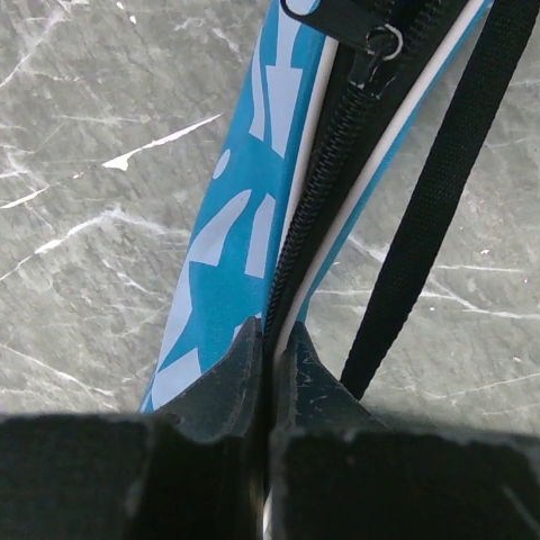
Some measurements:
I need to center on the bag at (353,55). Shift left or right?

Right

What is the remaining forward travel for the fingers to reach the black zipper?

1.1 centimetres

6.1 centimetres forward along the gripper axis — would that still leave it short of the strap? True or false?

True

how far is the black zipper off the gripper centerline, left or right?

Right by 2.3 centimetres

Along the tool's pointing axis, how far past the tip is the bag?

1.5 centimetres

Which way, and how far, should the hand shift sideways to be centered on the strap?

Right by 9.7 centimetres

